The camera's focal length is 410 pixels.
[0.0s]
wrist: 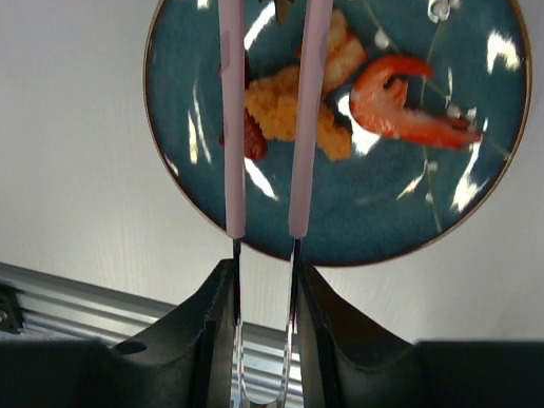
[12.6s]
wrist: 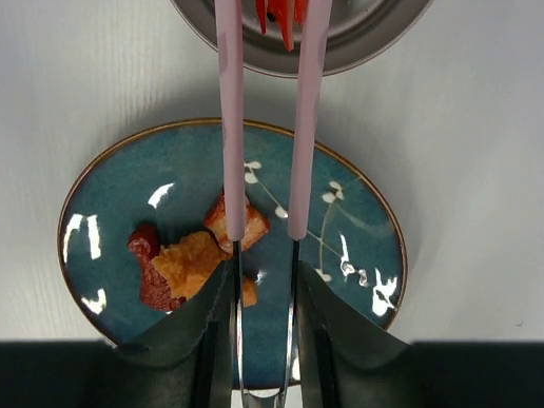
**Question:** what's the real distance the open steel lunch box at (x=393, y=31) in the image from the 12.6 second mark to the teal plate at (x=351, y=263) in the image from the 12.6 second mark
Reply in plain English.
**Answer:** I get 145 mm.

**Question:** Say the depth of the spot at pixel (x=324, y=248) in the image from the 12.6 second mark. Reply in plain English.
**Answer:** The camera is 261 mm from the spot at pixel (x=324, y=248) in the image from the 12.6 second mark.

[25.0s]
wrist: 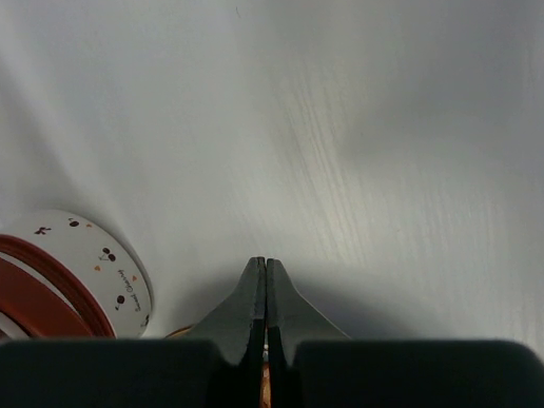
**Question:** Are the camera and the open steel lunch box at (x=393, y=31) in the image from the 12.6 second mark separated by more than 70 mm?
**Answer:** yes

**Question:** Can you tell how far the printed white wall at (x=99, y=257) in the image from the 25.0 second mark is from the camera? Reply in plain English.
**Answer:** 242 mm from the camera.

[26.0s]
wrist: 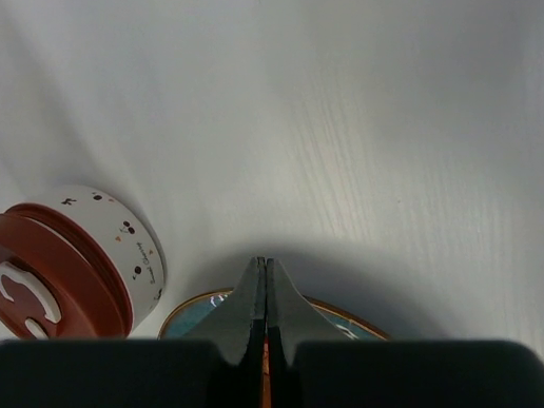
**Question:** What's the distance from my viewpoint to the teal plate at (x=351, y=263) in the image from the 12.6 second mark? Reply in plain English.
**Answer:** The depth is 260 mm.

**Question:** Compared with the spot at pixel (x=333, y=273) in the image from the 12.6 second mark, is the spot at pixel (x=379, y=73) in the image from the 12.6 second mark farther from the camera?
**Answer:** no

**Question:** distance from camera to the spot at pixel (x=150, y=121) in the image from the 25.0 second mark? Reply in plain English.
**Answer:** 205 mm, roughly.

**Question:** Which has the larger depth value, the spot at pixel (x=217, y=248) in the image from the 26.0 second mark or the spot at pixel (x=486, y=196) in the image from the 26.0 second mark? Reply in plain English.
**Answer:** The spot at pixel (x=217, y=248) in the image from the 26.0 second mark lies farther out.

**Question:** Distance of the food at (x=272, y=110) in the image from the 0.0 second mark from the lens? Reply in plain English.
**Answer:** Roughly 230 mm.

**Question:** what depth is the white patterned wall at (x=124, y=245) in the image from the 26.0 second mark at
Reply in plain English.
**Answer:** The camera is 258 mm from the white patterned wall at (x=124, y=245) in the image from the 26.0 second mark.

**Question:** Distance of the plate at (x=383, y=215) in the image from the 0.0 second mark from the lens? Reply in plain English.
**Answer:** It's roughly 274 mm from the lens.

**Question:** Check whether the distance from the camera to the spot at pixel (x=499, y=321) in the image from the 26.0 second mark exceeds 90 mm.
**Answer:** yes

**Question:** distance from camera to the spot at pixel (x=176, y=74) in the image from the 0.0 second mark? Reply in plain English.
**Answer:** Depth: 249 mm.

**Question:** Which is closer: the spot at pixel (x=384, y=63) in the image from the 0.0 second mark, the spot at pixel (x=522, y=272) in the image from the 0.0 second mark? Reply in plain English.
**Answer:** Closer: the spot at pixel (x=384, y=63) in the image from the 0.0 second mark

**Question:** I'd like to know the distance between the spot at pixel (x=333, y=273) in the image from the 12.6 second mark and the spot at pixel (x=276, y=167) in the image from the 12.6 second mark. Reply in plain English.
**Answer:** The distance is about 88 mm.

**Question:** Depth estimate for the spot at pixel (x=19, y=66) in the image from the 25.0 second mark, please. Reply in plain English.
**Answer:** I'd estimate 222 mm.

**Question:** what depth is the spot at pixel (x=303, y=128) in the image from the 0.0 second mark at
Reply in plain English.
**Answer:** About 132 mm.

